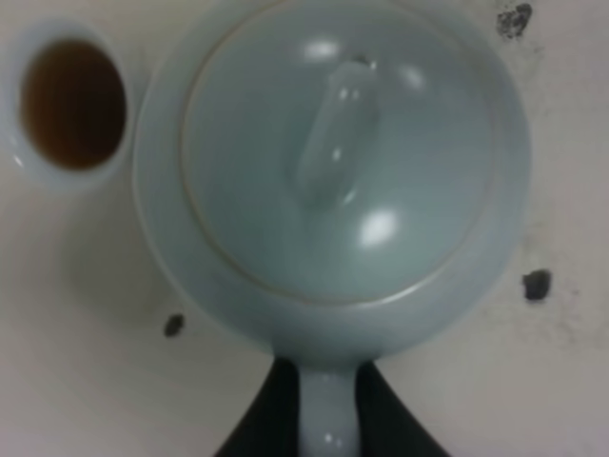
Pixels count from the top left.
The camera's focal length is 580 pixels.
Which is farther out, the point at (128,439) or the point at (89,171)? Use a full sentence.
From the camera's viewpoint, the farther of the point at (128,439) and the point at (89,171) is the point at (128,439).
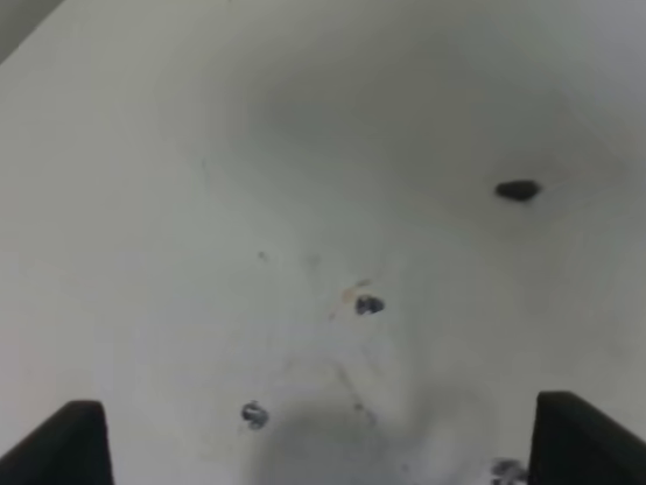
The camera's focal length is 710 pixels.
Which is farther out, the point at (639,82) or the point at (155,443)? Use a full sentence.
From the camera's viewpoint, the farther of the point at (639,82) and the point at (155,443) is the point at (155,443).
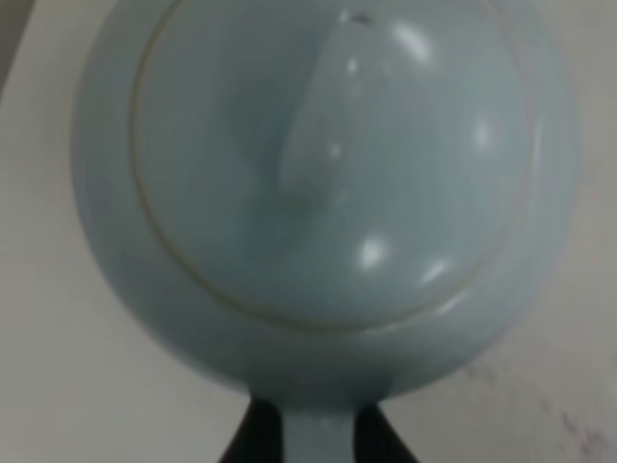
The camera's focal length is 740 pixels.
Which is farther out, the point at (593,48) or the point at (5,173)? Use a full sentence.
From the camera's viewpoint, the farther of the point at (593,48) and the point at (5,173) is the point at (5,173).
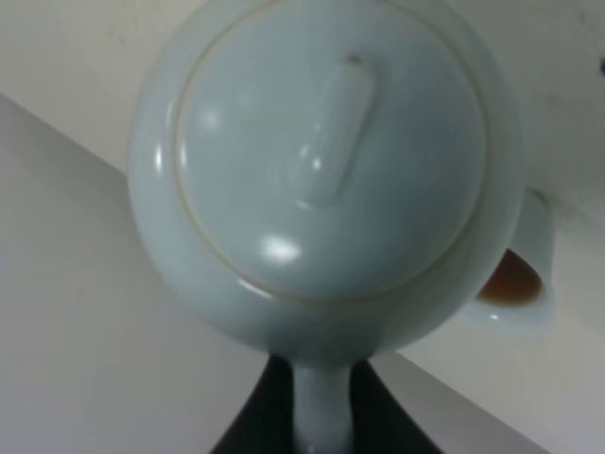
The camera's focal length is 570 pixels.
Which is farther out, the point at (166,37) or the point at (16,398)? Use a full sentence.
From the camera's viewpoint, the farther of the point at (166,37) and the point at (16,398) is the point at (16,398).
